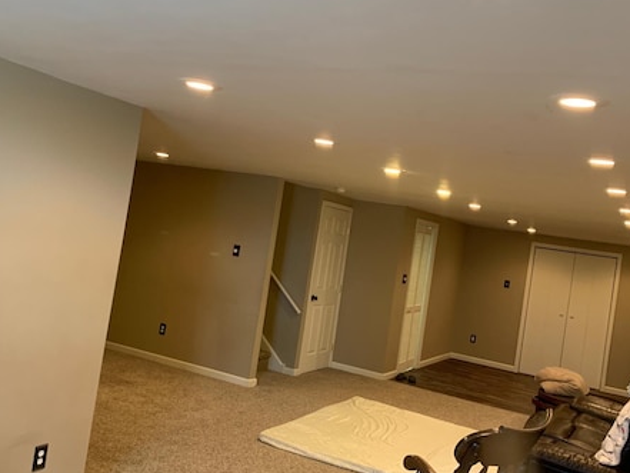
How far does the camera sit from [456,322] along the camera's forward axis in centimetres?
1087

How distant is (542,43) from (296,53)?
72 centimetres

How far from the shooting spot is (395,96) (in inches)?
95.4

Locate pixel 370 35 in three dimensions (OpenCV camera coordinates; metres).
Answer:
(0.15, -0.53, 1.75)

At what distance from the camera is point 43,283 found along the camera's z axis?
3.08m

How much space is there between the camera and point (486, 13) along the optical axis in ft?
4.89

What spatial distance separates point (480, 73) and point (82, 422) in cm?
265

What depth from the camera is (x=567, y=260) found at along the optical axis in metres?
10.3

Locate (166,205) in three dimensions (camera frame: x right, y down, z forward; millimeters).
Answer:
(-1591, -337, 7106)

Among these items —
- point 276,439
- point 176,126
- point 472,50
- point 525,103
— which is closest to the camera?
point 472,50

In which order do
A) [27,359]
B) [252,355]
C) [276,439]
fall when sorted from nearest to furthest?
[27,359] < [276,439] < [252,355]

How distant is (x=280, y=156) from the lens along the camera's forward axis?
4739 mm

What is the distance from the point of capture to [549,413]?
308cm

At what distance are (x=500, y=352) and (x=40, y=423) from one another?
8.47 m

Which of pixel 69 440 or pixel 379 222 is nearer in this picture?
pixel 69 440

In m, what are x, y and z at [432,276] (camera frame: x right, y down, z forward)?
(1.62, 0.55, 9.38)

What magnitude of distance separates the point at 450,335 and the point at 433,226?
2442 millimetres

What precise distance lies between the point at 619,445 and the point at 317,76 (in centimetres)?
296

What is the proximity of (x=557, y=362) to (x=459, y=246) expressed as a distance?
2229mm

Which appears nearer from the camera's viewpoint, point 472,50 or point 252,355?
point 472,50

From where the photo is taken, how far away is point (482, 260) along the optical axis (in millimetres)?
10741

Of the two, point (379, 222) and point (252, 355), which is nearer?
point (252, 355)

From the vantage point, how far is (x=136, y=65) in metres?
2.48
